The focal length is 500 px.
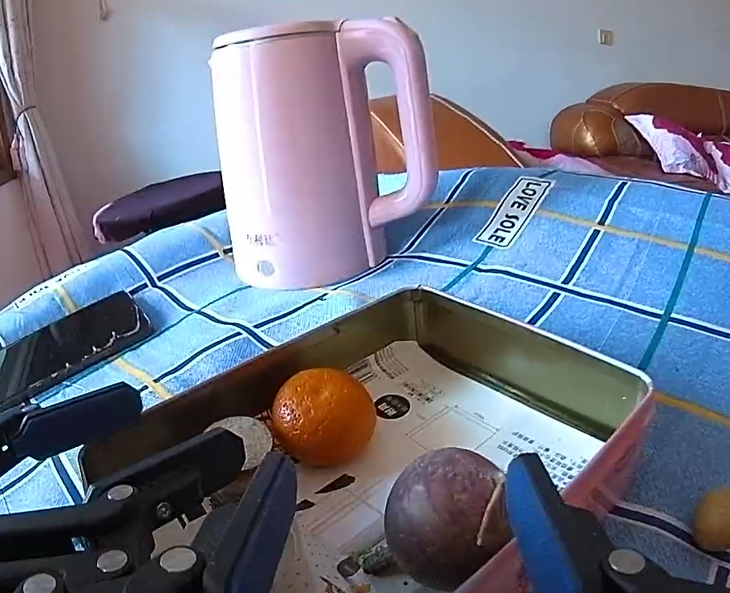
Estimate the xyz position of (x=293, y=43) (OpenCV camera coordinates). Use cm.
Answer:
(-5.5, -18.7, 32.8)

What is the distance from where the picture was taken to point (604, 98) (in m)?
2.198

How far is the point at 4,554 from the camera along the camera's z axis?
0.268 ft

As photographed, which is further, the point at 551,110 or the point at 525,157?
the point at 551,110

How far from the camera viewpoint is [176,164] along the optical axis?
212.8 centimetres

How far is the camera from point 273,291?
15.79 inches

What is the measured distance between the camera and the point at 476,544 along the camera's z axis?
0.127m

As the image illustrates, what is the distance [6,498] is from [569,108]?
2649mm

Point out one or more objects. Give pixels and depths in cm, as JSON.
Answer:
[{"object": "purple passion fruit", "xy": [446, 518], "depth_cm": 13.1}]

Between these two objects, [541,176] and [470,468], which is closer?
[470,468]

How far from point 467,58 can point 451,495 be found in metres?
2.418

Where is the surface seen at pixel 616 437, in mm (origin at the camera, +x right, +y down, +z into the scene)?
(84, 47, 146)

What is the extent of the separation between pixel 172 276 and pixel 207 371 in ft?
0.578

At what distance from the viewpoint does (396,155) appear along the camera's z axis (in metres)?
1.154

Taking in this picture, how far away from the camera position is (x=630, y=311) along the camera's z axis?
288mm

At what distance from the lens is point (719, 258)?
0.291 meters

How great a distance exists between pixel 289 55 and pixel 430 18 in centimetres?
210.9

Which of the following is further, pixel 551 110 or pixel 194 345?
pixel 551 110
